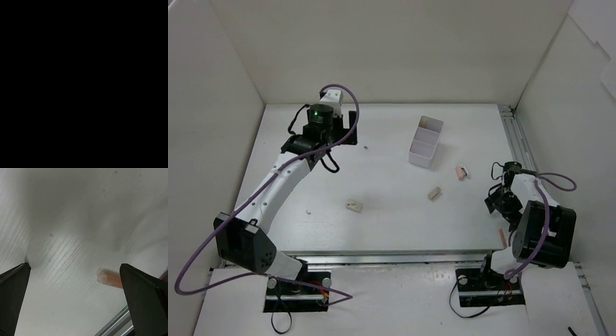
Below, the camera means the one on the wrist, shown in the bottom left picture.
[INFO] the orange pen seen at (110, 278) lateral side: Right.
